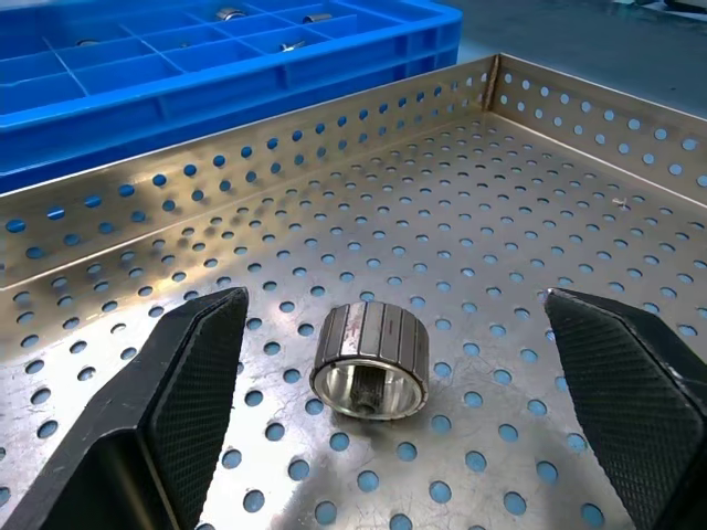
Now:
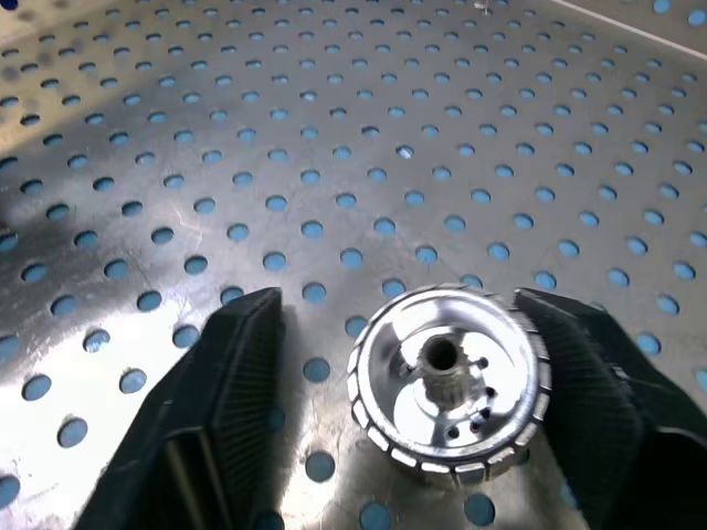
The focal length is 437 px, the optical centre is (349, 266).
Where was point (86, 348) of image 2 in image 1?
[293, 472]
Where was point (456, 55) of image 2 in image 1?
[601, 250]
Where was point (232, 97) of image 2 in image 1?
[408, 268]
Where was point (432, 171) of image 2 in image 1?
hidden
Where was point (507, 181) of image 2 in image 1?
hidden
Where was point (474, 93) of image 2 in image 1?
[619, 288]
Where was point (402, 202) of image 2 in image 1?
[555, 388]
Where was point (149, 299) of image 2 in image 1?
[343, 439]
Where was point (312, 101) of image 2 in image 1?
[474, 280]
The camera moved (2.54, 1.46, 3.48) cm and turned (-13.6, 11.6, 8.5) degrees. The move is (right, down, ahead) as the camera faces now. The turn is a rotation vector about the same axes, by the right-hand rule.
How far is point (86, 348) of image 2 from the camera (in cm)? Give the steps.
Same point in image 1: (293, 472)
Lens distortion: small
Without the rotation = (293, 472) rotated by (13.6, -11.6, -8.5) degrees = (231, 373)
Disparity in x = 231 - 86 = 145 px
Pixels from centre = 231 - 349 = -118 px
Depth = (focal length × move right - pixels from centre × move ahead) / disparity = (437 × 2.54 - (-118) × 3.48) / 145 = (1109.98 - (-410.64)) / 145 = 1520.62 / 145 = 10.5 cm
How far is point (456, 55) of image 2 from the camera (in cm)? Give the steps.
Same point in image 1: (601, 250)
Lens distortion: small
Without the rotation = (601, 250) rotated by (13.6, -11.6, -8.5) degrees = (490, 120)
Disparity in y = 120 - 55 = 65 px
Pixels from centre = 120 - 266 = -146 px
Depth = (focal length × move down - pixels from centre × move ahead) / disparity = (437 × 1.46 - (-146) × 3.48) / 65 = (638.02 - (-508.08)) / 65 = 1146.1 / 65 = 17.6 cm
